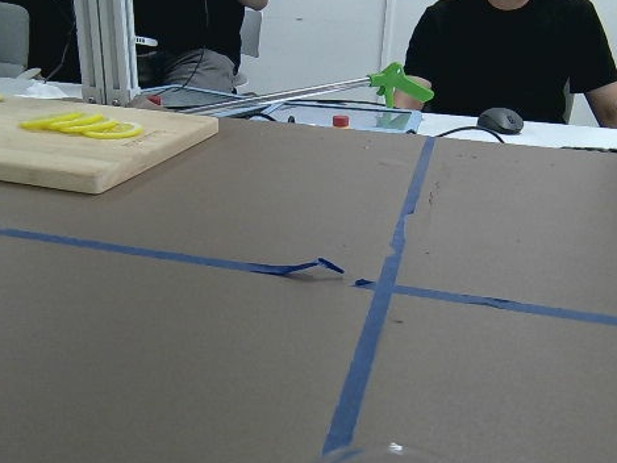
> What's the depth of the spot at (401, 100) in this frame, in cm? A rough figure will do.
The spot at (401, 100) has a depth from the camera of 138 cm.
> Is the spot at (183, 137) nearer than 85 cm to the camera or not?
yes
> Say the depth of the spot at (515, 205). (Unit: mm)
Looking through the camera, the spot at (515, 205) is about 502 mm away.
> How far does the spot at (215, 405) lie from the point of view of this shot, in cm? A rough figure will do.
The range from the camera to the spot at (215, 405) is 25 cm.
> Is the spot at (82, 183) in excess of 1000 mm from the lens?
no
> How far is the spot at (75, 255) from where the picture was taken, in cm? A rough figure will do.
The z-distance from the camera to the spot at (75, 255) is 38 cm.
